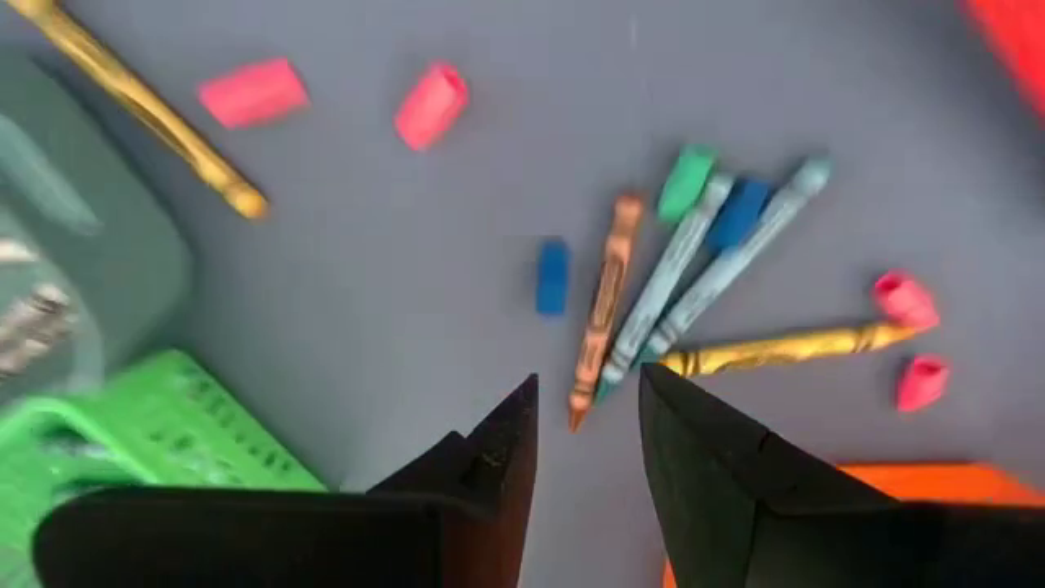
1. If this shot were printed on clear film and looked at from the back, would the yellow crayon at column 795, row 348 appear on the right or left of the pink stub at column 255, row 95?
left
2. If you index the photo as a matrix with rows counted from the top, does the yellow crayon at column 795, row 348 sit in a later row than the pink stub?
yes
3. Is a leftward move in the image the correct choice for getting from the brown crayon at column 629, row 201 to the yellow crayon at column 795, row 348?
no
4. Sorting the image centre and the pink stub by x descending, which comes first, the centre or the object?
the centre
